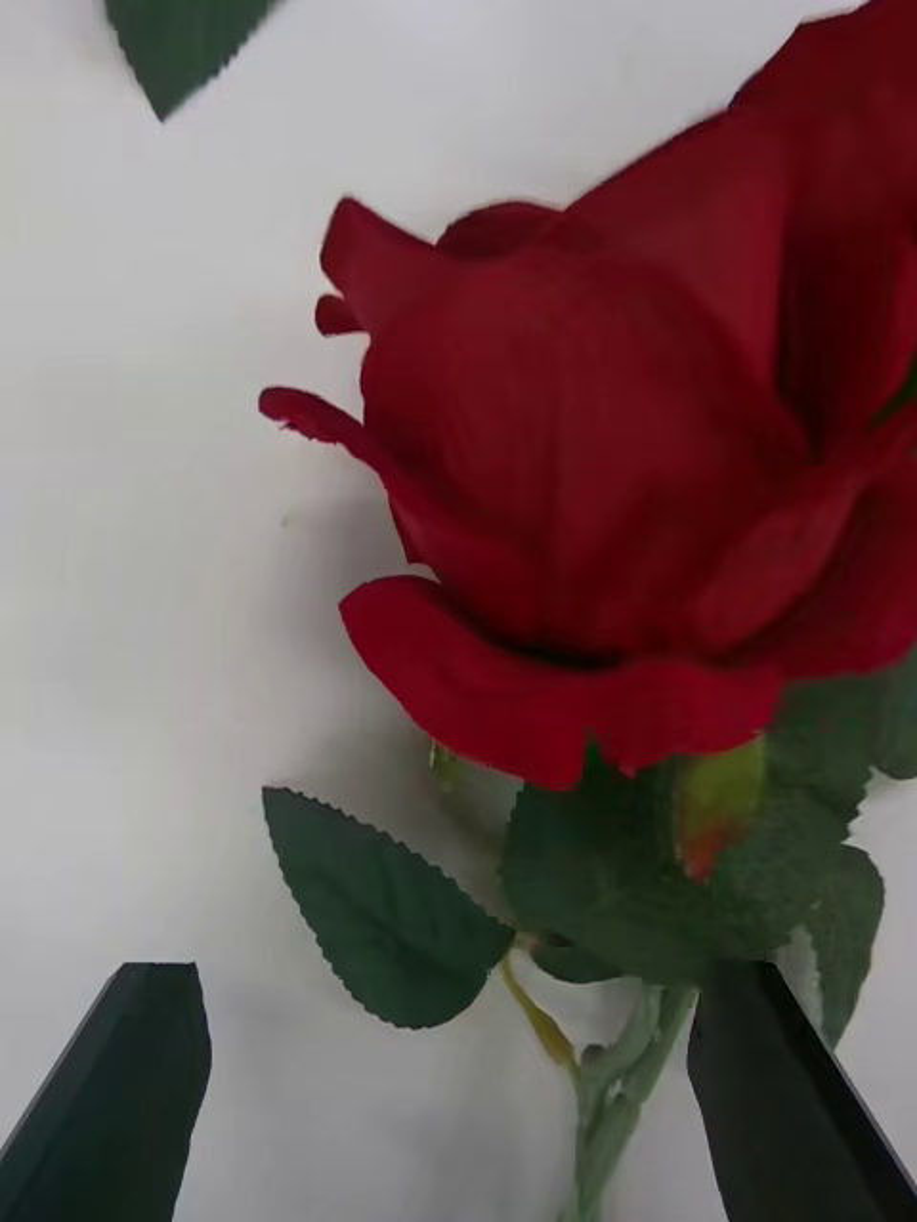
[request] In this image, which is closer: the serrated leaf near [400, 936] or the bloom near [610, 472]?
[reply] The bloom is nearer the lens.
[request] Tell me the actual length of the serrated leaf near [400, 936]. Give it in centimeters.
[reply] Somewhere around 5.1 centimeters.
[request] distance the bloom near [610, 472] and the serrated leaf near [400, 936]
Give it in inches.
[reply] approx 4.0 inches
